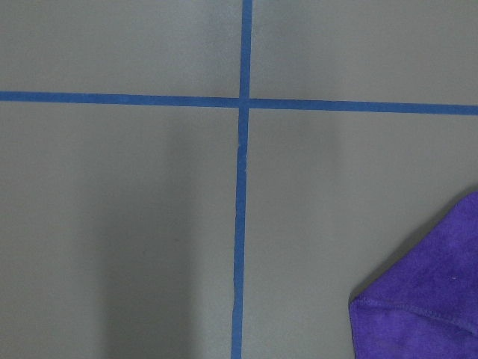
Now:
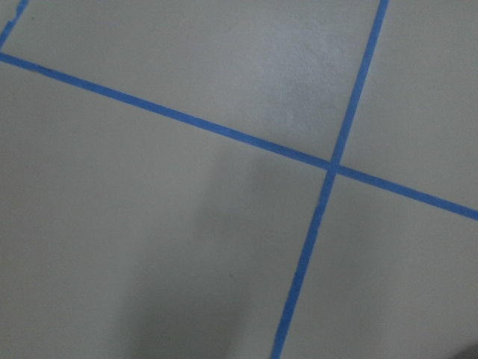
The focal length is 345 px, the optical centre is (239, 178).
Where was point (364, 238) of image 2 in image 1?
[292, 163]
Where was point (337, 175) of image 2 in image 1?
[250, 109]
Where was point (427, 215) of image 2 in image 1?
[347, 121]
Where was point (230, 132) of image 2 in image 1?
[130, 99]
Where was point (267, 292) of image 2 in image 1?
[214, 242]
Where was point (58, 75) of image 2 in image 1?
out of view
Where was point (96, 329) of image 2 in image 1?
[67, 327]
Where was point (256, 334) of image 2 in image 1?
[215, 283]
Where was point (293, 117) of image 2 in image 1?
[189, 63]
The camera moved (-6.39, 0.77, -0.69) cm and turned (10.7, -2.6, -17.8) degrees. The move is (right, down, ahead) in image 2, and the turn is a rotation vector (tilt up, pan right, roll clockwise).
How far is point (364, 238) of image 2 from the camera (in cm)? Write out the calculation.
Same point in image 1: (292, 163)
Lens distortion: small
Corrected for the turn = (292, 163) rotated by (-10.7, 2.6, 17.8) degrees = (301, 247)
Disparity in x = 301 - 364 = -63 px
Pixels from centre = 301 - 239 = 62 px
Depth = (focal length * move right - pixels from centre * move ahead) / disparity = (345 * (-6.39) - 62 * (-0.69)) / (-63) = (-2204.55 - (-42.78)) / (-63) = -2161.77 / (-63) = 34.3 cm
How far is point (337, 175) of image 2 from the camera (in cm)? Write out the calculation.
Same point in image 1: (250, 109)
Lens distortion: small
Corrected for the turn = (250, 109) rotated by (-10.7, 2.6, 17.8) degrees = (276, 182)
Disparity in x = 276 - 337 = -61 px
Pixels from centre = 276 - 239 = 37 px
Depth = (focal length * move right - pixels from centre * move ahead) / disparity = (345 * (-6.39) - 37 * (-0.69)) / (-61) = (-2204.55 - (-25.53)) / (-61) = -2179.02 / (-61) = 35.7 cm
